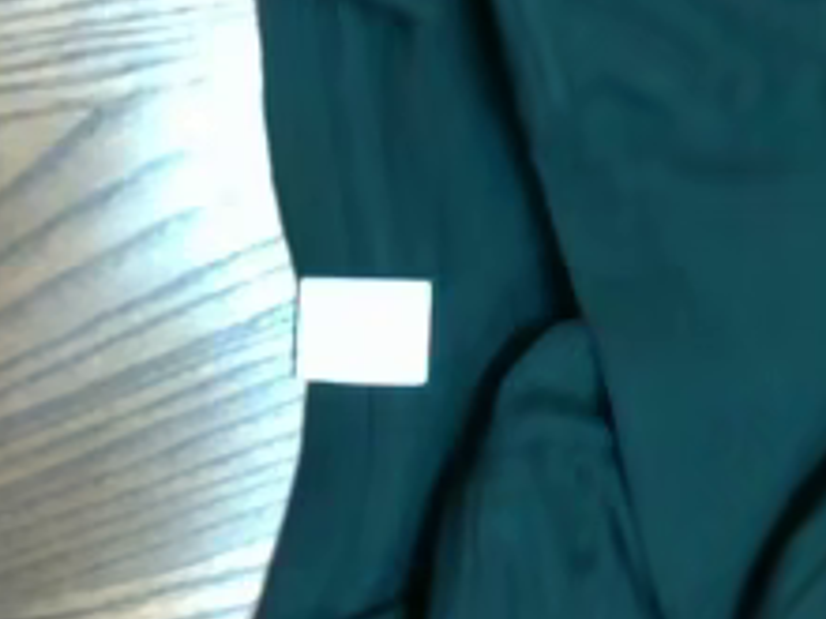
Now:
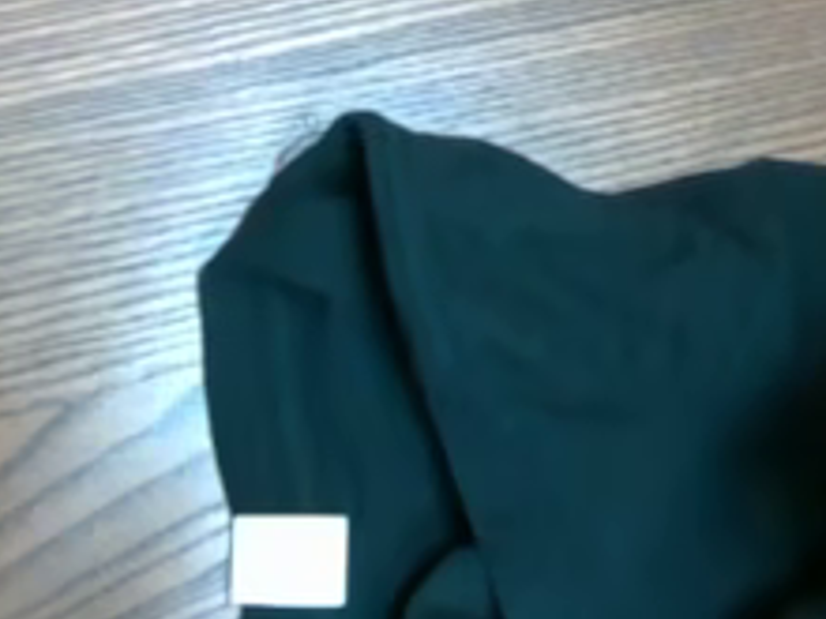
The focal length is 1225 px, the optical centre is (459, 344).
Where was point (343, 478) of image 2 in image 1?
[427, 235]
